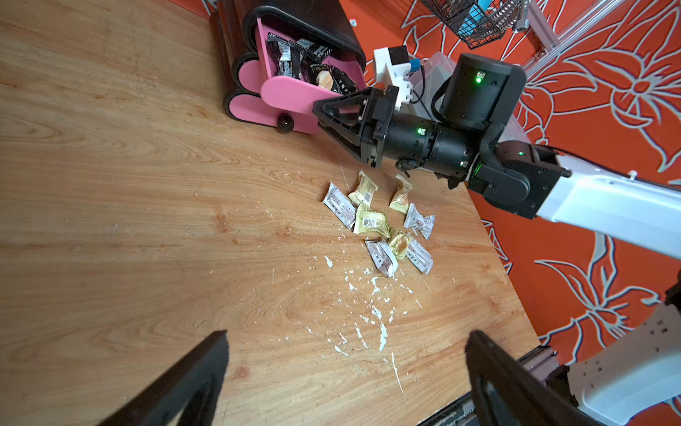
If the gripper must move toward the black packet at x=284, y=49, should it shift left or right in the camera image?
Left

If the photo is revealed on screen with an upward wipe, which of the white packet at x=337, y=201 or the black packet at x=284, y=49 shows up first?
The white packet

